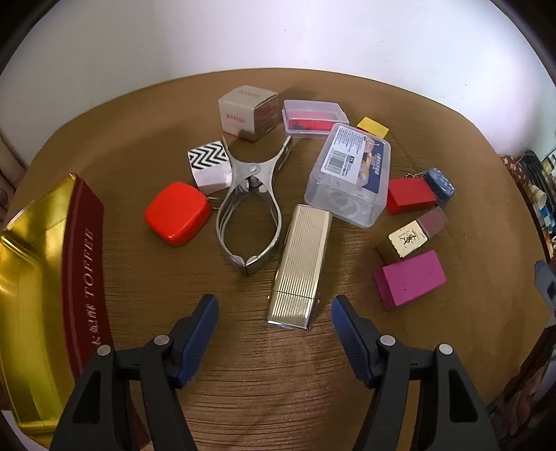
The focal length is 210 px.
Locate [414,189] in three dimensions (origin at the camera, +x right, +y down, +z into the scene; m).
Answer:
(0.139, -0.046, 0.183)

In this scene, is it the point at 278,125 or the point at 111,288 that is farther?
the point at 278,125

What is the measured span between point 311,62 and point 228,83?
0.179 m

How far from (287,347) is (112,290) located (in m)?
0.152

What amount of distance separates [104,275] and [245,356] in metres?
0.143

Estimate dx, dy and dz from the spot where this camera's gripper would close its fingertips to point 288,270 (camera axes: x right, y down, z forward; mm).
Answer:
(7, -12, 6)

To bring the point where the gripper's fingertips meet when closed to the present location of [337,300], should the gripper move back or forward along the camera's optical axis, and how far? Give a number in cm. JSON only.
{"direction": "back", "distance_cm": 3.0}

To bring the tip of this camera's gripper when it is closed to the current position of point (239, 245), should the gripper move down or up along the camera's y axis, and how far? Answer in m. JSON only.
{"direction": "up", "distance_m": 0.027}

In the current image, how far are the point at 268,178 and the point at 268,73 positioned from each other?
0.307m

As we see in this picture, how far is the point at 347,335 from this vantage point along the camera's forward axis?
8.5 centimetres

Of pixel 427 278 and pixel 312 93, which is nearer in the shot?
pixel 427 278

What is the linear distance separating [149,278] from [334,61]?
1.583ft

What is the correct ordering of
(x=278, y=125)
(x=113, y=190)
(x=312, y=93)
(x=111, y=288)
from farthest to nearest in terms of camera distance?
(x=312, y=93) → (x=278, y=125) → (x=113, y=190) → (x=111, y=288)

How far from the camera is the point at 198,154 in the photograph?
0.545 ft

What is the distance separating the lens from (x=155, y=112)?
0.843ft

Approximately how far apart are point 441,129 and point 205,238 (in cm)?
44.2

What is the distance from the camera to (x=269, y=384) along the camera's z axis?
121mm

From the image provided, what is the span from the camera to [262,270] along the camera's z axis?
0.156 meters

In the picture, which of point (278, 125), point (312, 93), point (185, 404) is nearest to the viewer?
point (185, 404)

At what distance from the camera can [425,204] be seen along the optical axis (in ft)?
0.598

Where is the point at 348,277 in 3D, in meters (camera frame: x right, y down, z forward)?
(0.055, 0.033, 0.158)

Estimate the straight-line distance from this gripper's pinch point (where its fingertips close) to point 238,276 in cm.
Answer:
3.7

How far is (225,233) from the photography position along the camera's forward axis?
16.8 centimetres

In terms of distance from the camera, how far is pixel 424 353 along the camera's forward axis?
0.063 m

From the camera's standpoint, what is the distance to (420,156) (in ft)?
0.761

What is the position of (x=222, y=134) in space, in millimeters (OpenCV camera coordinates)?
(-63, -117, 225)

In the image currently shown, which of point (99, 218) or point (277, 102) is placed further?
point (277, 102)
